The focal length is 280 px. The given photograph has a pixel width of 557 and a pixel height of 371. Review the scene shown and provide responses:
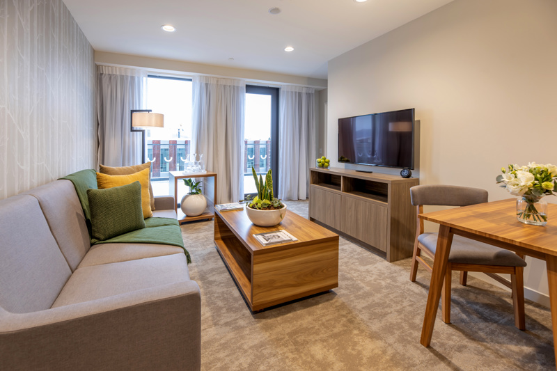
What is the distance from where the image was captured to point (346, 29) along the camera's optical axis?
10.5ft

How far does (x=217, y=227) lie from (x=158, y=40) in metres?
2.56

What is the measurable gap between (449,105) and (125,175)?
126 inches

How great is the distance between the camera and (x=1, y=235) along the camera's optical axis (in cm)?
104

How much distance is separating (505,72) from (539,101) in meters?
0.35

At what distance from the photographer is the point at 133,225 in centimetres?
218

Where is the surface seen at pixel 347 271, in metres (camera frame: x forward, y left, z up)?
(2.52, -0.63, -0.78)

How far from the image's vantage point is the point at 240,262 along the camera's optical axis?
237 centimetres

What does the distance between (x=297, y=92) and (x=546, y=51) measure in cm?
397

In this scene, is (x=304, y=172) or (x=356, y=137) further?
(x=304, y=172)

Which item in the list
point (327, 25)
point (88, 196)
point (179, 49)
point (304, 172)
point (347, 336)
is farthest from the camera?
point (304, 172)

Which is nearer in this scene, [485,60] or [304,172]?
[485,60]

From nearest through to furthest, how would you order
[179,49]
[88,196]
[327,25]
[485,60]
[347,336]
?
[347,336]
[88,196]
[485,60]
[327,25]
[179,49]

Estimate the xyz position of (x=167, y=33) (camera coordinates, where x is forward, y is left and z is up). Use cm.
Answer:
(337, 135, 185)

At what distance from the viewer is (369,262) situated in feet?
8.89

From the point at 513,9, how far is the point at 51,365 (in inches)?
134

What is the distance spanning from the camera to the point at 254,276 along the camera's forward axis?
69.6 inches

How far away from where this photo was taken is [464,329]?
170cm

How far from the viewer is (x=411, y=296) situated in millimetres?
2078

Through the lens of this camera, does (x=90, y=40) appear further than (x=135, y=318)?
Yes

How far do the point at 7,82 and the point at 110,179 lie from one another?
104 centimetres

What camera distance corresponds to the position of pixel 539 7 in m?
2.01

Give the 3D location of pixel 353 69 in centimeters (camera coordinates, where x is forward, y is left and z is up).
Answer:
(380, -103, 160)
